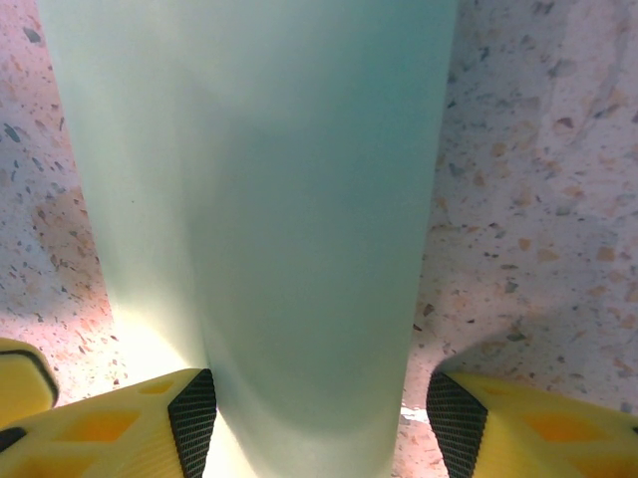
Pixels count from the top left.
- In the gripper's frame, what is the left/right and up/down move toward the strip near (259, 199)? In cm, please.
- Shift 1.4 cm to the left and 4.4 cm up.
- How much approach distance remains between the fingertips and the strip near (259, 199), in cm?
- The strip near (259, 199) is 1.0 cm ahead.
